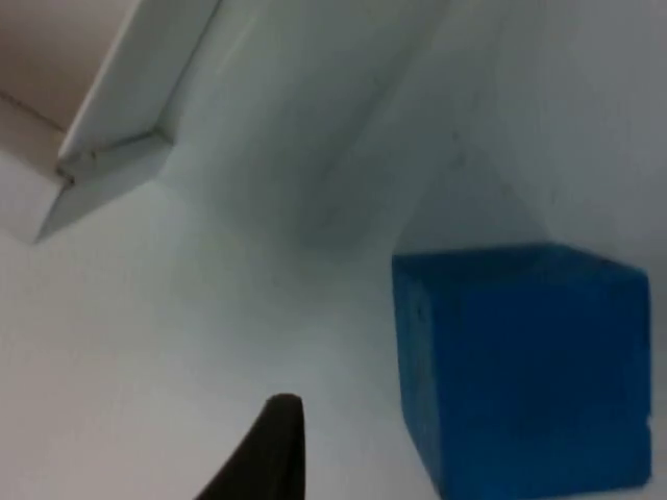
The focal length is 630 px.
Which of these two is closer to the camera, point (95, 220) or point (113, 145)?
point (113, 145)

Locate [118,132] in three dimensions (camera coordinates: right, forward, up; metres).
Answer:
(-0.046, 0.137, 0.029)

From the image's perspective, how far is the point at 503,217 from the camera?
0.186 m

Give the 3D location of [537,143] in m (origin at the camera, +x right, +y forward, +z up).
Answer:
(0.059, 0.183, 0.036)

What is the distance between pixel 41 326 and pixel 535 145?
14.9 centimetres

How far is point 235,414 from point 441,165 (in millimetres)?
94

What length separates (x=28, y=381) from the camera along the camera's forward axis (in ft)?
0.596

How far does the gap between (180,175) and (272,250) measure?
0.107ft

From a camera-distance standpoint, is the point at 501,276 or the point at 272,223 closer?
the point at 501,276

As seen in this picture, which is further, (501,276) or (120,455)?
(120,455)

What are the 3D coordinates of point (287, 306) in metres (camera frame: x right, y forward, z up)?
(-0.013, 0.184, -0.011)

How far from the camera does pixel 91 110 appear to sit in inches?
4.37

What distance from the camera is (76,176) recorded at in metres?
0.112

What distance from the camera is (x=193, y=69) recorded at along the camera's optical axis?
173mm

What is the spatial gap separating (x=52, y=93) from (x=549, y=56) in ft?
0.448

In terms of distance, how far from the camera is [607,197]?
0.188 metres

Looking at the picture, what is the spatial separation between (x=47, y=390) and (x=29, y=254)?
39mm

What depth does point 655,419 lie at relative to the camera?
20.0 cm

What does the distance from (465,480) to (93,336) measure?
10.8cm

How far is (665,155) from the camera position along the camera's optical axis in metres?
0.187

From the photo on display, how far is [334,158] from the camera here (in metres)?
0.179
